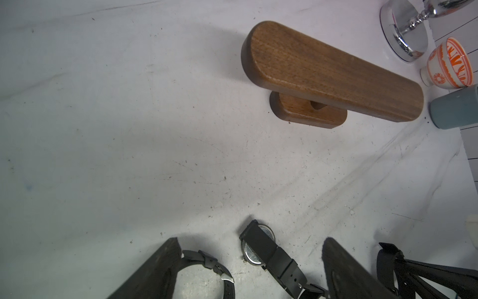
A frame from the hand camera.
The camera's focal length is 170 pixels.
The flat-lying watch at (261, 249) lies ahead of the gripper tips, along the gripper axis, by 0.049 m.
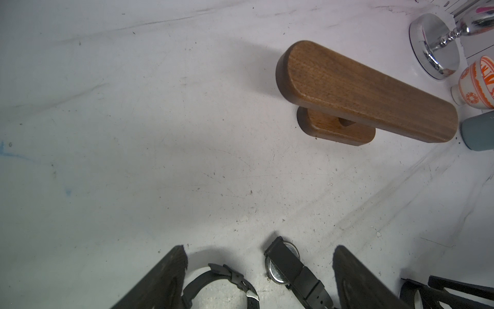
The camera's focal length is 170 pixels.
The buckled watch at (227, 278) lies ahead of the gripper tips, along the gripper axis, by 0.028 m.
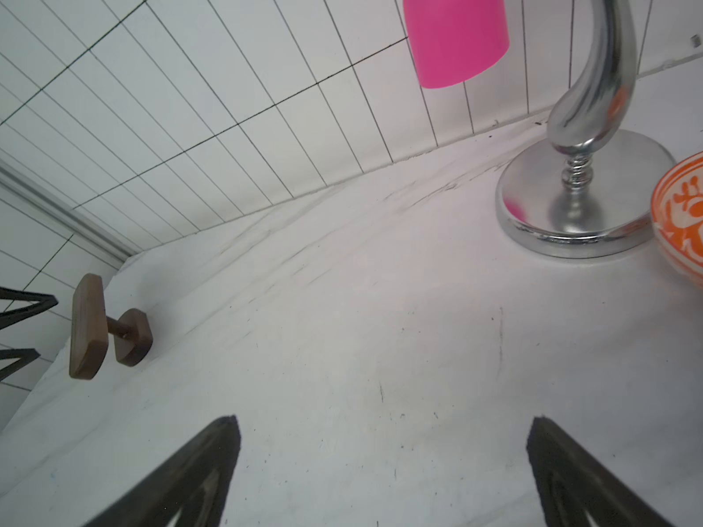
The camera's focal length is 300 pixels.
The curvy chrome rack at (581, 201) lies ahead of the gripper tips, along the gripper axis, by 0.204 m.
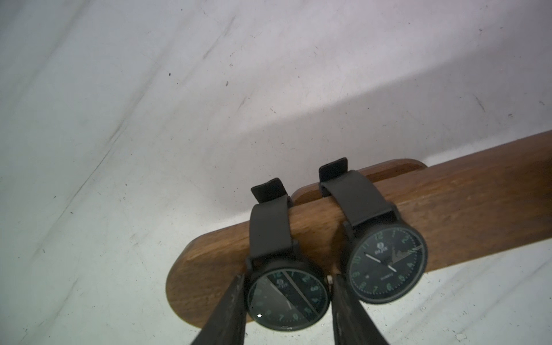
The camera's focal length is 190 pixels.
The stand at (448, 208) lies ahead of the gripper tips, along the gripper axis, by 0.010 m.
